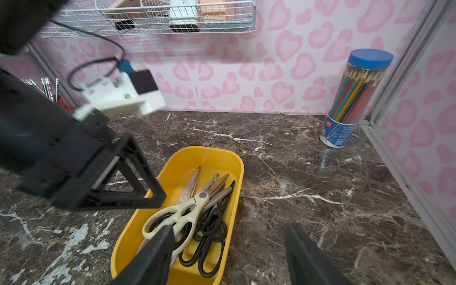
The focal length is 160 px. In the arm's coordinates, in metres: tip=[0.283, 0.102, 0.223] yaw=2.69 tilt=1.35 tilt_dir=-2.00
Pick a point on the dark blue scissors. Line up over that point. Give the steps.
Dark blue scissors: at (212, 228)
Spot straight below the gripper: below the picture
Gap right in the picture: about -0.040 m
Gap up in the picture: about 0.085 m
Picture right, in the arm's axes = (cos(yaw), sin(yaw)) = (cos(2.69), sin(2.69)) = (-0.900, 0.436)
Picture up, in the arm's axes = (-sin(yaw), cos(yaw)) = (-0.436, -0.900)
Move = gap right * picture right + gap up * picture up = -0.040 * (-0.900, 0.436) + 0.085 * (-0.436, -0.900) = (-0.001, -0.094) m
Goal = tip + move = (0.283, 0.102) + (-0.001, -0.094) = (0.282, 0.008) m
Distance to move = sqrt((-0.001)^2 + (-0.094)^2) = 0.094 m
Lined up before the move (within 0.02 m)? 0.094 >= 0.02, so no
